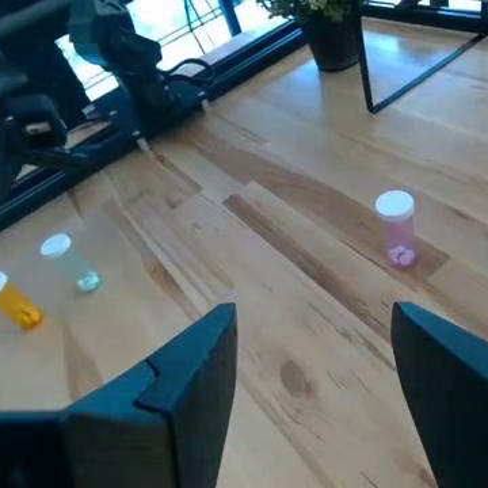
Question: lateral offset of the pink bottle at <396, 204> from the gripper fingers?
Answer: 71 mm right

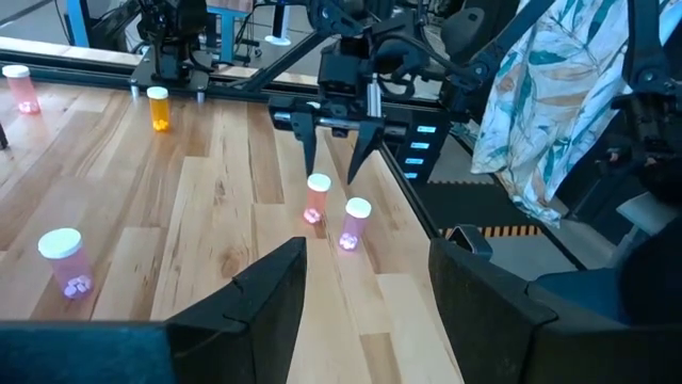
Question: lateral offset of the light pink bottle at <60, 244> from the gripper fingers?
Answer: 232 mm left

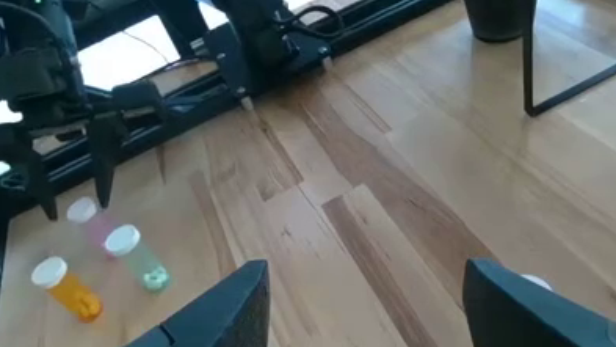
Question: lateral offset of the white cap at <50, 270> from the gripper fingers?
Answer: 232 mm left

